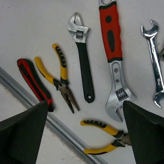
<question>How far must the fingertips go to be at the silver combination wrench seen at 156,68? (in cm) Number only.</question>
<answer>16.5</answer>
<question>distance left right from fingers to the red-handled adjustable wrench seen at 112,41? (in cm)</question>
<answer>right: 5.1</answer>
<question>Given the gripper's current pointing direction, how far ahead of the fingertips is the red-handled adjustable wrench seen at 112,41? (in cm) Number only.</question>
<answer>14.1</answer>
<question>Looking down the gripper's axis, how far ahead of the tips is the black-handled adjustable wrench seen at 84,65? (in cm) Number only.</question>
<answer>13.5</answer>
